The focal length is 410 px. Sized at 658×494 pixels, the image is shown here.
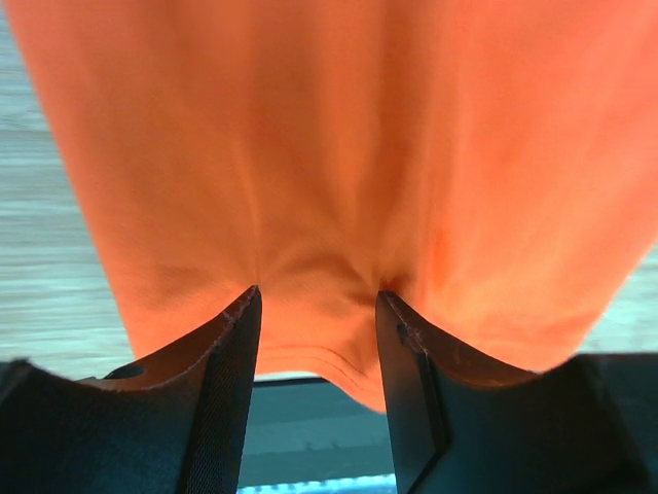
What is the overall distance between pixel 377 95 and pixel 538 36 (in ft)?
0.157

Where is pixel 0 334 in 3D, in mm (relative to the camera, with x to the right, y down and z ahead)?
(-134, 35, 162)

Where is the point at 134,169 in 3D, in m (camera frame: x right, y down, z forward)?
(-0.060, -0.024, 0.122)

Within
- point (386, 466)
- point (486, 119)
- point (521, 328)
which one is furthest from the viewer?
point (386, 466)

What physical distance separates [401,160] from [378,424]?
0.163 metres

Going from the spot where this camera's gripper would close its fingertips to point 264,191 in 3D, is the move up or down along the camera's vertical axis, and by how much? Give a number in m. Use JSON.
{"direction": "up", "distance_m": 0.037}

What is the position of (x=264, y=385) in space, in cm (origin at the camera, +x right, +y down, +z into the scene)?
(-3.3, 6.8, 20.1)

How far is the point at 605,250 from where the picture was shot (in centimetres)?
16.4

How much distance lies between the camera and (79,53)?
10.3cm

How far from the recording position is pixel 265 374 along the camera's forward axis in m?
0.177

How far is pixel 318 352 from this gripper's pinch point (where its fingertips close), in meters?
0.034

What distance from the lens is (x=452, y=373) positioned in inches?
2.90

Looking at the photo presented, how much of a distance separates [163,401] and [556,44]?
0.439ft

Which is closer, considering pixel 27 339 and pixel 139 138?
pixel 139 138

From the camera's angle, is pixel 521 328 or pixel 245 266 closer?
pixel 245 266

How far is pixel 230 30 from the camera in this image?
10.4 cm

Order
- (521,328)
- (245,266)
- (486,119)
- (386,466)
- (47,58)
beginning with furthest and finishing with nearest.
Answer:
(386,466), (521,328), (245,266), (486,119), (47,58)

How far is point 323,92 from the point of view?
0.116 metres

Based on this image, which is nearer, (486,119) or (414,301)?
(486,119)

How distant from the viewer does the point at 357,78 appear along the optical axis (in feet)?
0.379

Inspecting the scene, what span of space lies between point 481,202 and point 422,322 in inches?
2.22

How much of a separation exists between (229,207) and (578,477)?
116 millimetres

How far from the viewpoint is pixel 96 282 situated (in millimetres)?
151

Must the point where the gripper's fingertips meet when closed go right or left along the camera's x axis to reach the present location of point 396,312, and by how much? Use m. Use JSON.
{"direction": "right", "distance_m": 0.023}

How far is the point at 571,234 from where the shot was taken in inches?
6.17

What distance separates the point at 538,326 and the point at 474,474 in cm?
14.0

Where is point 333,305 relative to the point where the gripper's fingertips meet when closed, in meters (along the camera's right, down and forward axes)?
(0.005, 0.003, 0.008)
